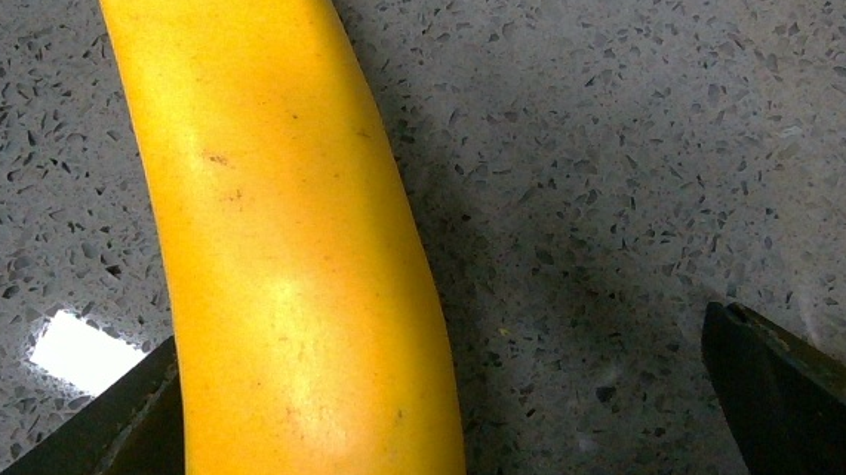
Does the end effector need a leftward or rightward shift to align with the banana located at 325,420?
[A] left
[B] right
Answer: [A] left
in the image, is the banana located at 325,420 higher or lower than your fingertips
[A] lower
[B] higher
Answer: [A] lower
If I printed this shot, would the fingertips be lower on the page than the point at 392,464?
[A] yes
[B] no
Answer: [B] no
